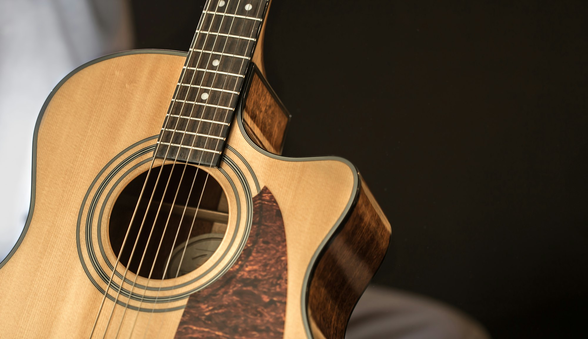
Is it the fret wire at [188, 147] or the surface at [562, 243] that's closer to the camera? fret wire at [188, 147]
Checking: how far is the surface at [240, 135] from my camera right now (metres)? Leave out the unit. 0.504
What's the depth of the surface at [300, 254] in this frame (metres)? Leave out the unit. 0.453
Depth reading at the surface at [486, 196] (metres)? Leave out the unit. 0.725
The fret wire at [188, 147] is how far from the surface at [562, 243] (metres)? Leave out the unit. 0.435
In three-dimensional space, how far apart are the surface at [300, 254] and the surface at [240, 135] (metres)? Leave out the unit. 0.111
